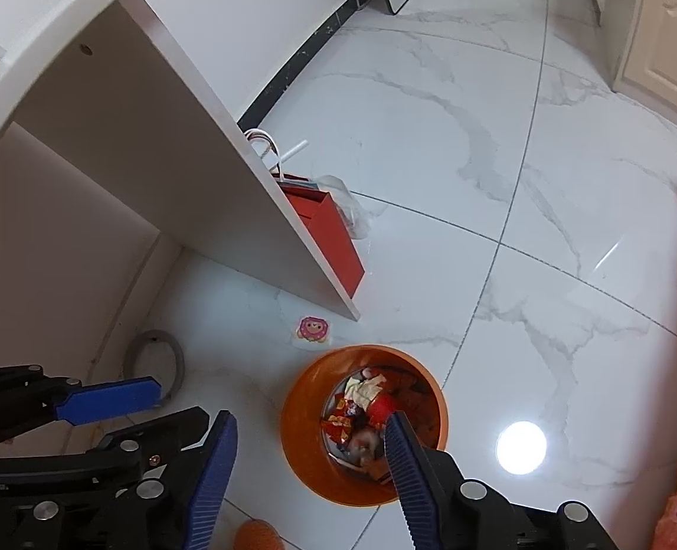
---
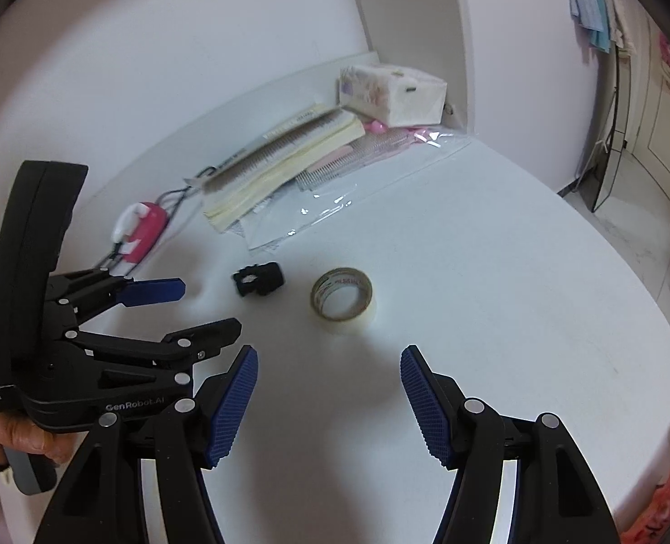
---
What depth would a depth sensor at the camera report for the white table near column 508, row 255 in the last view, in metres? 0.183 metres.
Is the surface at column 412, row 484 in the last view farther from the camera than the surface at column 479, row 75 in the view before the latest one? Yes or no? No.
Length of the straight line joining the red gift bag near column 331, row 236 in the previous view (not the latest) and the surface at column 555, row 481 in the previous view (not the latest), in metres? 0.622 metres.
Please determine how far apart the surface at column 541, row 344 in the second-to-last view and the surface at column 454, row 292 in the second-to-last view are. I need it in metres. 0.212 metres.
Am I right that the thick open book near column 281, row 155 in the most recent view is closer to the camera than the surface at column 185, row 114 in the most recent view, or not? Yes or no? Yes.
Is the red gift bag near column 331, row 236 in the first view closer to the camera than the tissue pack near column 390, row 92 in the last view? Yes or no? No.
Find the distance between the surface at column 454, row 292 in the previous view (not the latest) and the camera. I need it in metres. 0.729 metres.
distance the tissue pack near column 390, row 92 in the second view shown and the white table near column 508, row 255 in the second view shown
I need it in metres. 0.210 metres.
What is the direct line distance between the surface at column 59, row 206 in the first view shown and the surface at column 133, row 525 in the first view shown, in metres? 0.830 metres.
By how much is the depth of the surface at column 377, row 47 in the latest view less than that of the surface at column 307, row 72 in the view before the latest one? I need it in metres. 0.813 metres.
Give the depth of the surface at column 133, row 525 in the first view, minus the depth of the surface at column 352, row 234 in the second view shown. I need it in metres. -0.174 metres.
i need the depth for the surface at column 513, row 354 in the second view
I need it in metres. 0.144 metres.
